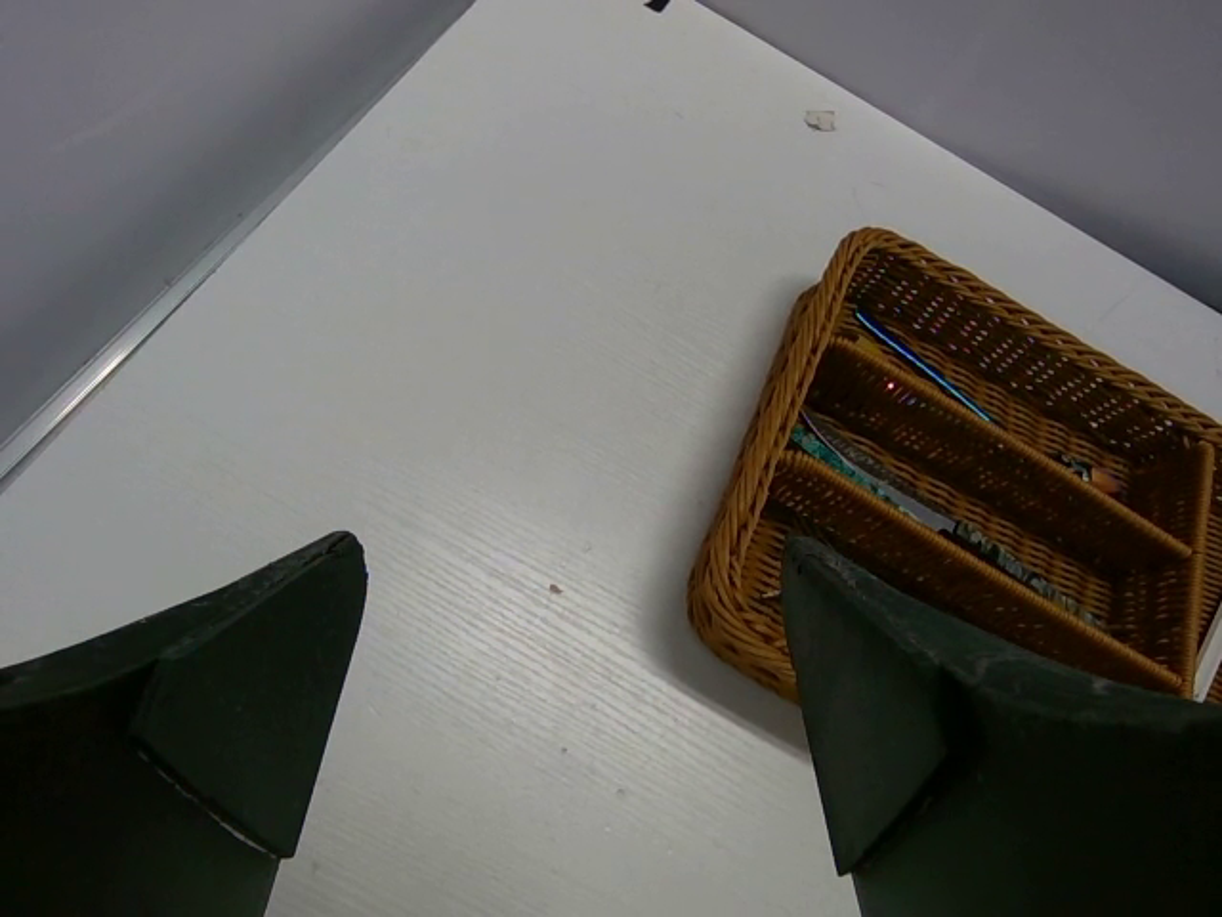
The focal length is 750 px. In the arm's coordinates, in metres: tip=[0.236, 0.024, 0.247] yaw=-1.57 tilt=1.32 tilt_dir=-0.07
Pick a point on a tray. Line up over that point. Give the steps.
Tray: pixel (736, 554)
Where the gripper would land: (448, 699)
Error right in the image ≈ 0.125 m
Error up in the image ≈ 0.064 m
Image right, in the arm's axes = (cos(yaw), sin(yaw)) = (cos(-1.57), sin(-1.57)) = (0.001, -1.000)
Image up, in the arm's axes = (-sin(yaw), cos(yaw)) = (1.000, 0.001)
Move = error right × image right + error up × image up = 0.125 × (0.001, -1.000) + 0.064 × (1.000, 0.001) = (0.064, -0.125) m
Goal = tip + move = (0.236, 0.024) + (0.064, -0.125) = (0.300, -0.101) m
Length of the move = √(0.064² + (-0.125)²) = 0.140 m
Lined up before moving (within 0.02 m)? 0.140 ≥ 0.02, so no
